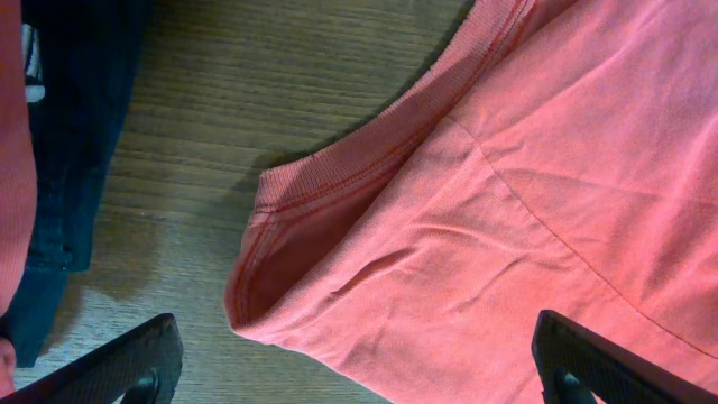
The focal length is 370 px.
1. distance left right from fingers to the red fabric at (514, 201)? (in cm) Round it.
7 cm right
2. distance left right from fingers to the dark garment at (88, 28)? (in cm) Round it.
8 cm left
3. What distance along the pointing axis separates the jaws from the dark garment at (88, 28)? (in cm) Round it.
Approximately 5 cm
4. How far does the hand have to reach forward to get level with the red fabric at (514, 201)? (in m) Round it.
Approximately 0.08 m
